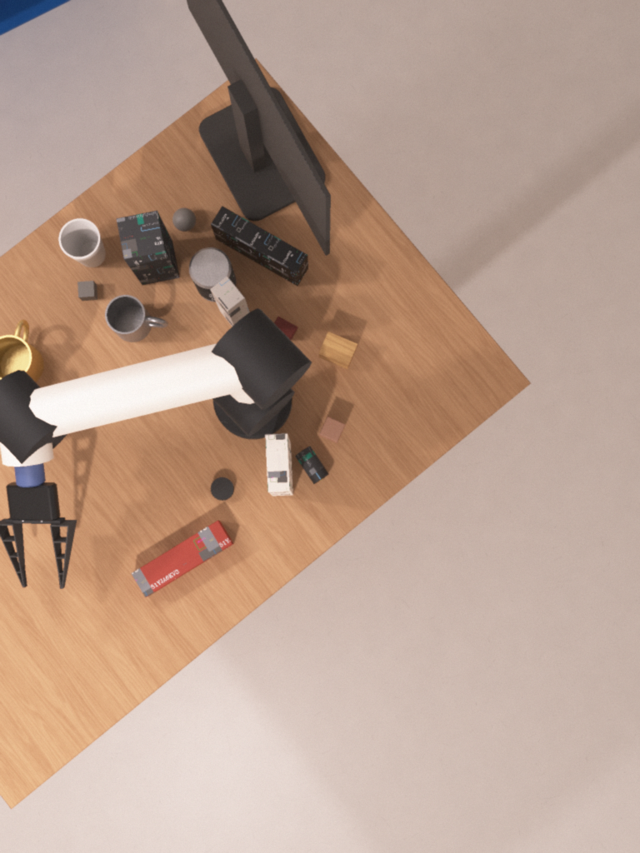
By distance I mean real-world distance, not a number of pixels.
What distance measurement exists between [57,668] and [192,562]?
0.308m

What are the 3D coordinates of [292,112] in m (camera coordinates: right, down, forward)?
(-0.051, -0.589, 2.010)

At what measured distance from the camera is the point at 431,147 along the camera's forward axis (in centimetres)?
282.2

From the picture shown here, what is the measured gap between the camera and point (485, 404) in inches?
76.75

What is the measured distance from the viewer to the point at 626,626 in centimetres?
268.7

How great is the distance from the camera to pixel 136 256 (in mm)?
1793

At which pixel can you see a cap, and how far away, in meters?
(222, 488), 1.919 meters

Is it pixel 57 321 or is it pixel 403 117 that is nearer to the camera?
pixel 57 321

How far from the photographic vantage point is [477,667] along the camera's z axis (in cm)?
267.8

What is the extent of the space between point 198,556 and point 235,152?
74.6 centimetres

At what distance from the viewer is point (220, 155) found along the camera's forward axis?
1.991 m

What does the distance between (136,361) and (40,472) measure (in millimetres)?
306

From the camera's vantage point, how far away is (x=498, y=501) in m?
2.722

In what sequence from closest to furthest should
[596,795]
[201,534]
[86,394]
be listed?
1. [86,394]
2. [201,534]
3. [596,795]

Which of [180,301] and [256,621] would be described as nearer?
[180,301]

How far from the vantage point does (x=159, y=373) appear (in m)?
1.667

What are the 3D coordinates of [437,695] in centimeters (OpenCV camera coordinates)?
(29.1, 66.8, 267.1)

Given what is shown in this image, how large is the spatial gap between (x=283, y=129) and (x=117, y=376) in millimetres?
458
